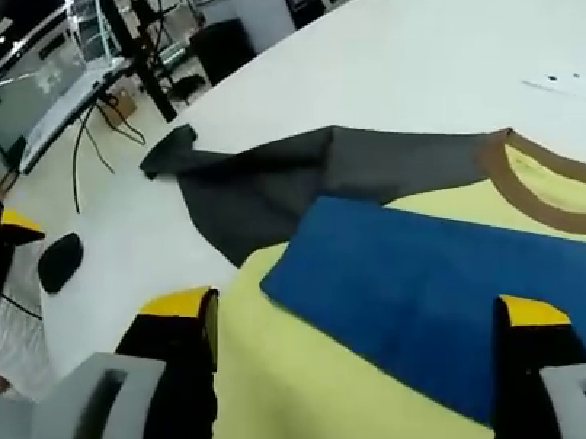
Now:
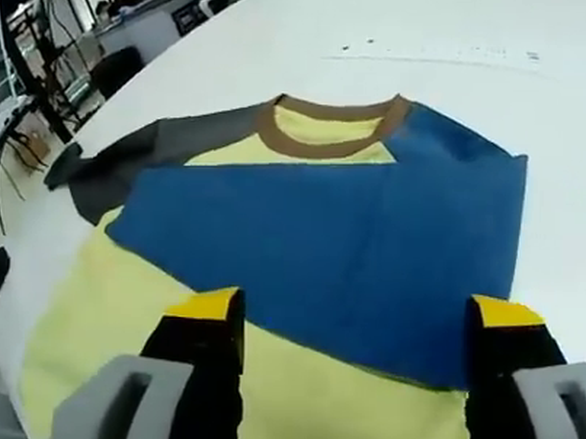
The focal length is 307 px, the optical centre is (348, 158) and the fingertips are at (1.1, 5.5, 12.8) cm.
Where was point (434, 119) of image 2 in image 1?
out of view
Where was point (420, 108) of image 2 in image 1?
out of view
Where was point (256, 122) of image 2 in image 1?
[483, 162]
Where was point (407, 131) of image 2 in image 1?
out of view
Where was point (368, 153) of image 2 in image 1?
out of view
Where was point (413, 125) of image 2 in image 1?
out of view
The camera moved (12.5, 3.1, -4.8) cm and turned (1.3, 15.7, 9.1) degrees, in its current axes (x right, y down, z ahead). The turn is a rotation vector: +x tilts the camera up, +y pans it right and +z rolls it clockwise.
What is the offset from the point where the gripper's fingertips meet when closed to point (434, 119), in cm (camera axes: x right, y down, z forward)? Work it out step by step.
Match in image 1: out of view, so can't triangulate
Depth ≈ 22.8 cm
Right of the camera = (x - centre x) * depth / focal length = (434 - 348) * 22.8 / 307 = 6.4 cm
Down from the camera = (y - centre y) * depth / focal length = (119 - 158) * 22.8 / 307 = -2.9 cm
Offset = (right, down, depth) - fingertips = (6.4, -2.9, 22.8) - (1.1, 5.5, 12.8) = (5.3, -8.4, 10.0) cm
Between the fingers? no
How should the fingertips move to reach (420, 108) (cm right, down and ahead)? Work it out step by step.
Match in image 1: out of view, so can't triangulate
Depth ≈ 23.7 cm
Right of the camera ≈ 5.7 cm
Down from the camera ≈ -4.0 cm
Offset = (right, down, depth) - fingertips = (5.7, -4.0, 23.7) - (1.1, 5.5, 12.8) = (4.6, -9.5, 10.9) cm
Between the fingers? no
